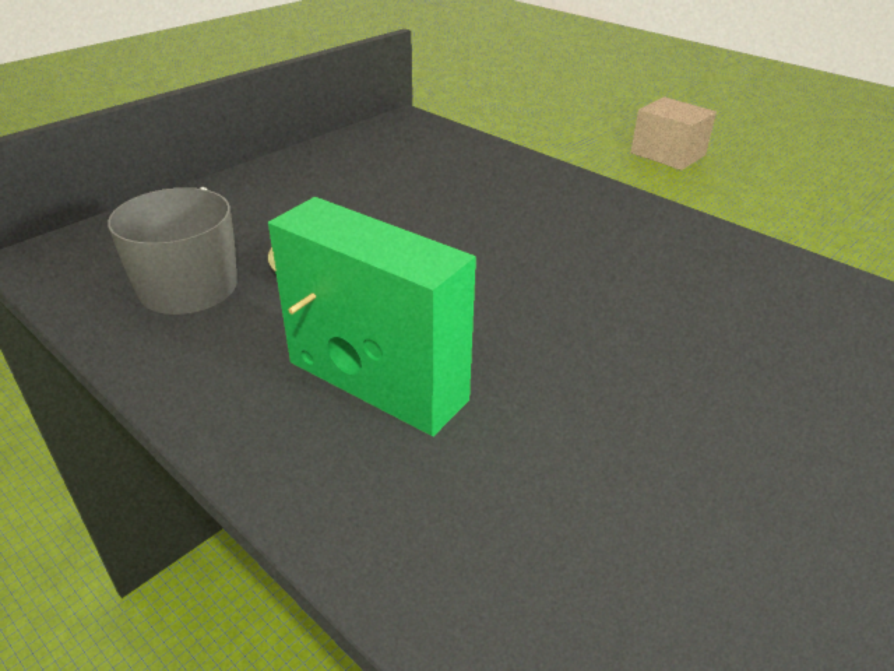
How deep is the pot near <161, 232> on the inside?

0.107 m

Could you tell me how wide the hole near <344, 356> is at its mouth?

0.048 m

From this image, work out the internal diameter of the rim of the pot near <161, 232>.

0.142 m

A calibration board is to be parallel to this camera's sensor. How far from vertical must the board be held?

38°

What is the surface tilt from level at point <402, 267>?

1°

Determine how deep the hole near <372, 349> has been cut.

0.005 m

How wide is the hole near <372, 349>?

0.026 m

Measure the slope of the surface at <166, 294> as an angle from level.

84°

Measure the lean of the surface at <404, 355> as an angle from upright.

0°

